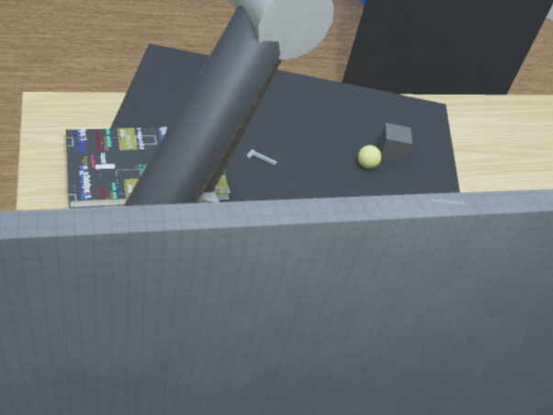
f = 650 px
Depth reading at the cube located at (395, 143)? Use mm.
about 1138 mm

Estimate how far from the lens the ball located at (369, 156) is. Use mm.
about 1112 mm

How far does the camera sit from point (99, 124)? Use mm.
about 1098 mm

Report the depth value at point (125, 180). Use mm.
about 993 mm

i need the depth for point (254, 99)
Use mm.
about 682 mm

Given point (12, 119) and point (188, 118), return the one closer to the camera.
point (188, 118)

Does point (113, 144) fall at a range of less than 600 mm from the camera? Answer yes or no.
no

